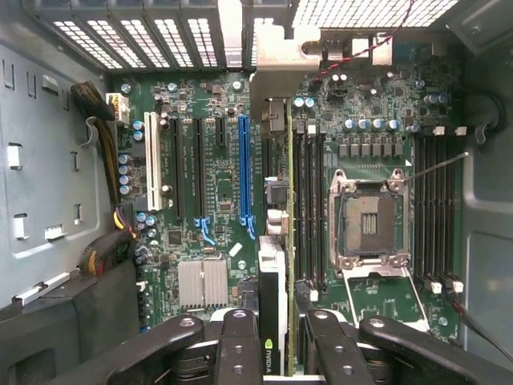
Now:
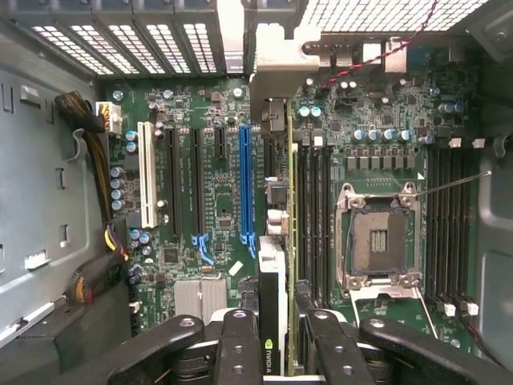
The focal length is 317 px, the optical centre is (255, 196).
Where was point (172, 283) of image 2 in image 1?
[176, 264]
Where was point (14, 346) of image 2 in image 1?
[36, 304]
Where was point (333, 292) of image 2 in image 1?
[327, 272]
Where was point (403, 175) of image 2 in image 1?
[391, 161]
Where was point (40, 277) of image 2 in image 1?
[57, 247]
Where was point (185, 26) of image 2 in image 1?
[189, 21]
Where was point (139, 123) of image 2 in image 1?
[146, 113]
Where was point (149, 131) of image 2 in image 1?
[155, 121]
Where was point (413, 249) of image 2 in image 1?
[402, 232]
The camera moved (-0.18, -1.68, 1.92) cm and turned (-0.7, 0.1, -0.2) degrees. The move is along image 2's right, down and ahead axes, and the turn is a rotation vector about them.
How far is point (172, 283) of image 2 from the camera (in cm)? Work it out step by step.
Match in image 1: (176, 264)
Lens distortion: small
Without the rotation = (176, 264) rotated by (0.7, -0.1, 0.2) degrees = (175, 260)
Parallax in y = 260 - 283 = -23 px
Pixels from centre = 260 - 196 = 64 px
Depth = (focal length * move down - pixels from centre * move ahead) / parallax = (317 * (-1.68) - 64 * 1.92) / (-23) = (-532.56 - 122.88) / (-23) = -655.44 / (-23) = 28.5 cm
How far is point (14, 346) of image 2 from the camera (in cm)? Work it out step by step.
Match in image 1: (36, 304)
Lens distortion: small
Without the rotation = (36, 304) rotated by (0.7, -0.1, 0.2) degrees = (36, 299)
Parallax in y = 299 - 346 = -47 px
Pixels from centre = 299 - 196 = 103 px
Depth = (focal length * move down - pixels from centre * move ahead) / parallax = (317 * (-1.68) - 103 * 1.92) / (-47) = (-532.56 - 197.76) / (-47) = -730.32 / (-47) = 15.5 cm
